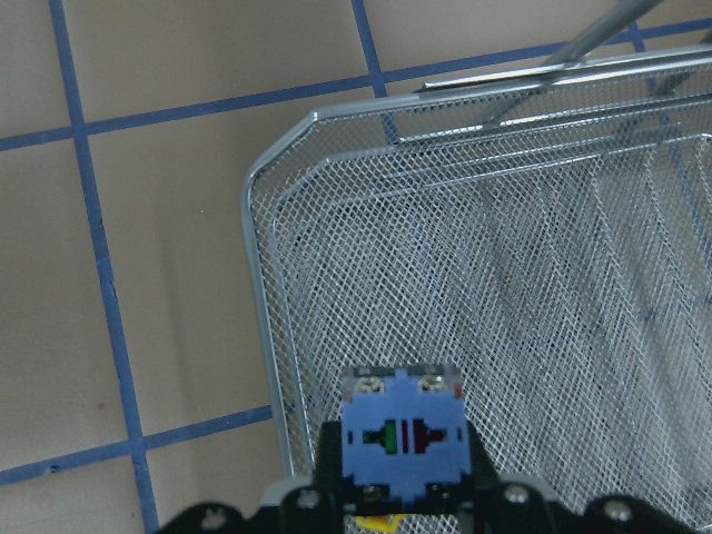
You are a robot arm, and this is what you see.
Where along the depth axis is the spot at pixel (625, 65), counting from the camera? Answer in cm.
23.3 cm.
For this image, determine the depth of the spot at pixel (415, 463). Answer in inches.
5.0 in.
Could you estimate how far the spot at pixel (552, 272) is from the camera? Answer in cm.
37.1 cm.
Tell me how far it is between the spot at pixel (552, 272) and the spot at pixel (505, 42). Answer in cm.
20.4 cm.
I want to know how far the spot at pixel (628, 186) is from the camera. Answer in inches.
15.3 in.
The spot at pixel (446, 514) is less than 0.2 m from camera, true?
Yes.
